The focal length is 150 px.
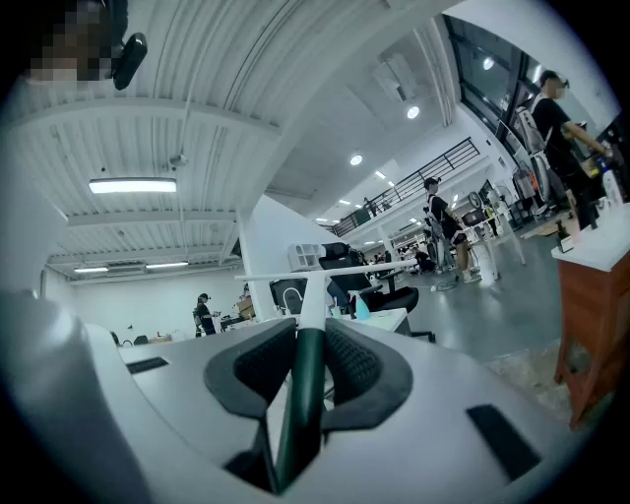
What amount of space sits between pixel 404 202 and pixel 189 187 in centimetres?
622.6

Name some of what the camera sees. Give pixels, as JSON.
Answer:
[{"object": "green handle", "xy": [298, 394]}, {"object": "white blade", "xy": [316, 275]}]

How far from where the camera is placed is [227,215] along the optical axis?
2.705 metres

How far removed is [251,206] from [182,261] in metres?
3.300

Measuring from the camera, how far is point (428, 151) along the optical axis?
417.8cm

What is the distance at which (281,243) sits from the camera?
3644mm

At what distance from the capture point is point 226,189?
84.92 inches

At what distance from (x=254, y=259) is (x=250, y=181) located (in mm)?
1239

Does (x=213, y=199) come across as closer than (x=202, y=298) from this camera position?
Yes

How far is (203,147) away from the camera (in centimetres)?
133.2

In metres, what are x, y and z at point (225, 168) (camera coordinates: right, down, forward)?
(-1.231, -1.123, 1.777)

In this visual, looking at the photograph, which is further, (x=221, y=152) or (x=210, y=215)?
(x=210, y=215)

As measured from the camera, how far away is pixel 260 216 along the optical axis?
3604 mm

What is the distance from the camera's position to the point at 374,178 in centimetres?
592.0

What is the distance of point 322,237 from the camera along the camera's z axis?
188.64 inches

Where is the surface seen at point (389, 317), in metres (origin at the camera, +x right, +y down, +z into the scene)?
(0.410, 0.374, 0.712)

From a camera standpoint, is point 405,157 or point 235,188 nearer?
point 235,188

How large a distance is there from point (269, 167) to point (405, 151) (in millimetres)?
5908
